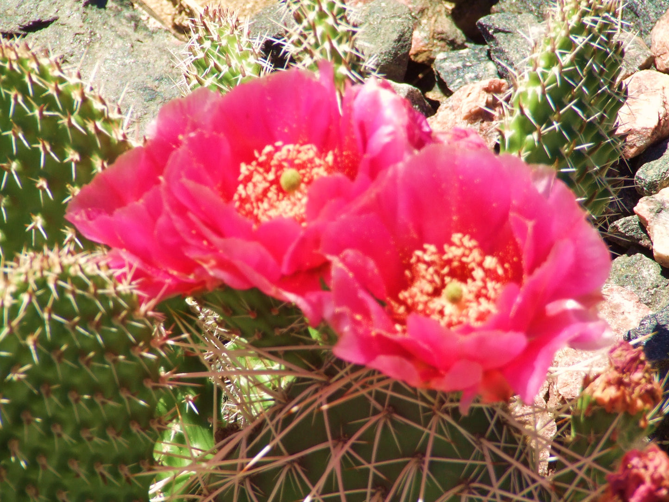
Q: depth of the pink cactus flower at pixel column 240, row 179
A: 24.0 centimetres.
Q: Compute the depth of the red flower center at pixel column 451, row 284 in camera coordinates.
A: 22.6 centimetres.
